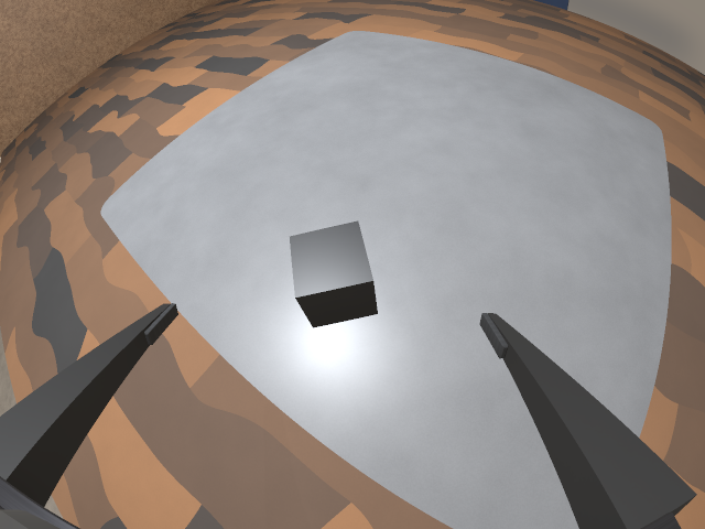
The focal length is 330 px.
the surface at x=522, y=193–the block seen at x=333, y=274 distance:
14 cm
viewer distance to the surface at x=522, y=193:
19 cm
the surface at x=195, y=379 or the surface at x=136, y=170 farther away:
the surface at x=136, y=170
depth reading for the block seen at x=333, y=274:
14 cm
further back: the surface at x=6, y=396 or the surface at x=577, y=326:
the surface at x=6, y=396
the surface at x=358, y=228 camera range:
15 cm
